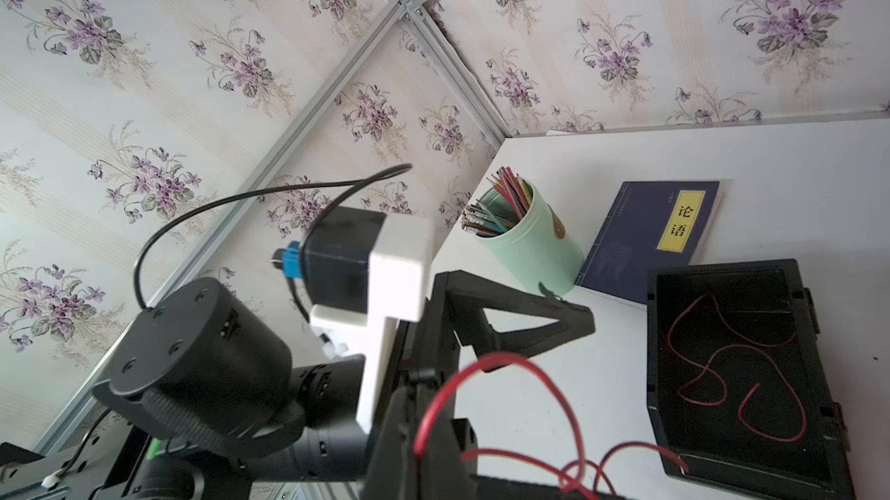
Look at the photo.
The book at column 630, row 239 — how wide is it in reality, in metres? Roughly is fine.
Something like 0.12 m.

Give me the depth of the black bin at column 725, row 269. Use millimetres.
The depth is 365 mm.

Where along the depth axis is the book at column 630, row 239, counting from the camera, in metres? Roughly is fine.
Maybe 0.52 m.

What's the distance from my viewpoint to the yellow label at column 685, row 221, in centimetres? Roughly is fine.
Estimated at 48 cm.

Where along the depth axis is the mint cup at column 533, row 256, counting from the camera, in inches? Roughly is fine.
Around 20 in.

